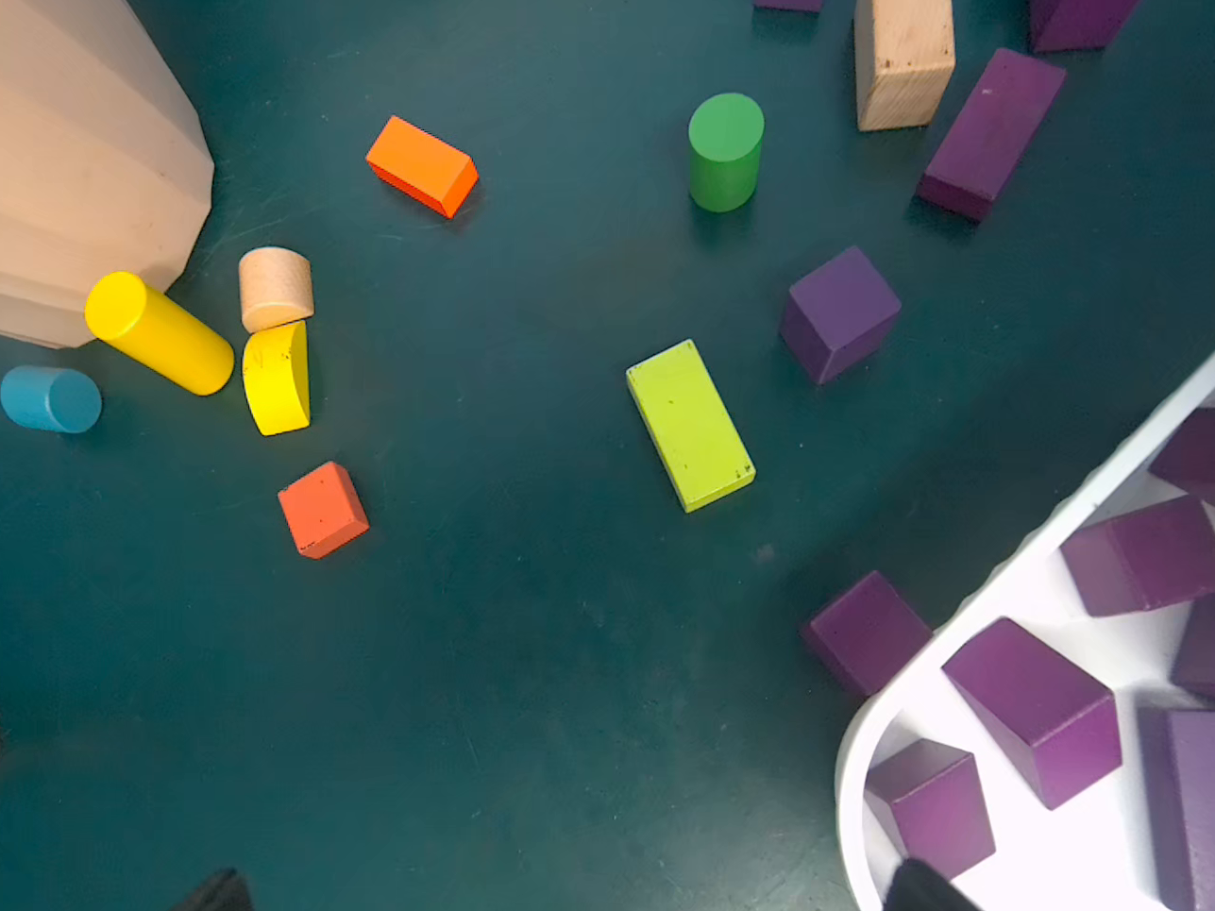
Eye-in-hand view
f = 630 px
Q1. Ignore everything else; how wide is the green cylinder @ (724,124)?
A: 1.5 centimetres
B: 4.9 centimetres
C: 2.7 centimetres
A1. C: 2.7 centimetres

